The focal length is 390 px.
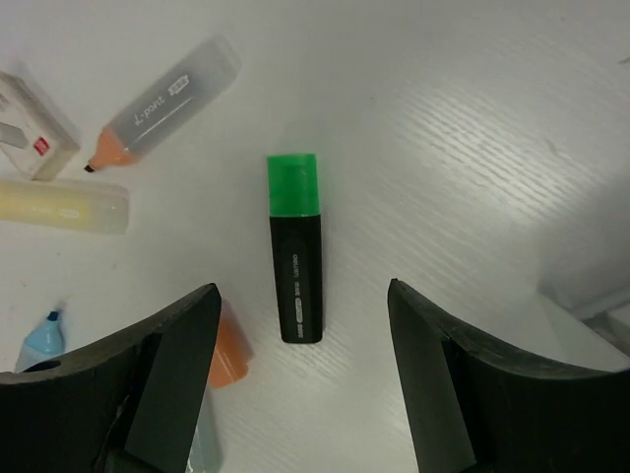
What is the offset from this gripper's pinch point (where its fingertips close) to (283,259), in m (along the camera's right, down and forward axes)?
(-0.013, -0.008, 0.065)

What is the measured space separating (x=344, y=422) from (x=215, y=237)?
0.140 metres

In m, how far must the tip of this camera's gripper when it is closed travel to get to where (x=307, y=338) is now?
0.085

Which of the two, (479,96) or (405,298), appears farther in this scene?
(479,96)

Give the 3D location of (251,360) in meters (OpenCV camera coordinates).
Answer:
(-0.041, 0.076, 0.245)

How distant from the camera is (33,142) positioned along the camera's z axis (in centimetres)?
22.5

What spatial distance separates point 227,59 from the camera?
214 mm

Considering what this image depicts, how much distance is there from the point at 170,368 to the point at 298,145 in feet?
0.489

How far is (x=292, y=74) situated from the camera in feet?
0.695

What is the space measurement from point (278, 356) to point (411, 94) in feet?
0.562

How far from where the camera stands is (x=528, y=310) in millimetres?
216

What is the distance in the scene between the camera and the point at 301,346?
9.41 inches

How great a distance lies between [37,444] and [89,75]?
233 millimetres

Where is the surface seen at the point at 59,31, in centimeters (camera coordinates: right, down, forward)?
(-15.1, -12.2, 22.5)

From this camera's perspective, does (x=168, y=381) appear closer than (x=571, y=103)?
Yes

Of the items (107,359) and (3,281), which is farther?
(3,281)

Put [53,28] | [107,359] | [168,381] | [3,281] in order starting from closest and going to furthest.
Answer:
1. [107,359]
2. [168,381]
3. [53,28]
4. [3,281]

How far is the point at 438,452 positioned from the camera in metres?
0.088

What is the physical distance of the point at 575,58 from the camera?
0.191 metres

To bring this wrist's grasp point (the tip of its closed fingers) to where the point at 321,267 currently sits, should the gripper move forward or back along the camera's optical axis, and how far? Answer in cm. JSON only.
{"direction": "forward", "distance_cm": 7.1}

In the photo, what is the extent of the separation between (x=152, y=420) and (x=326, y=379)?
0.165m

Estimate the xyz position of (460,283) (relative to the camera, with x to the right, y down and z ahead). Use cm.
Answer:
(8.1, 2.5, 21.9)

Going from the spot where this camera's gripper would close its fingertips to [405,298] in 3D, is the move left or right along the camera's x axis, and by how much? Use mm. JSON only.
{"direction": "right", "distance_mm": 32}

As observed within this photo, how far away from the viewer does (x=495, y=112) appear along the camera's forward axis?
201 millimetres

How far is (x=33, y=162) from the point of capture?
22.8 cm

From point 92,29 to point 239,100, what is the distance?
0.319ft

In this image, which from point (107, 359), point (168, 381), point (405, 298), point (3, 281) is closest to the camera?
point (107, 359)
